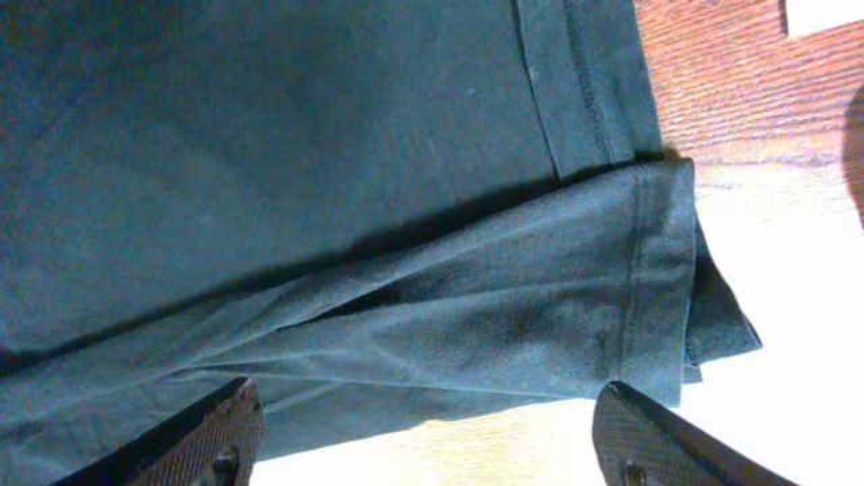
<question>In the photo, does the doubled hem located at (648, 285) appear to the left of the hand?
a: Yes
b: No</question>
<answer>b</answer>
<question>The doubled hem located at (648, 285) — depth?
a: 8.1 inches
b: 4.0 inches</question>
<answer>a</answer>
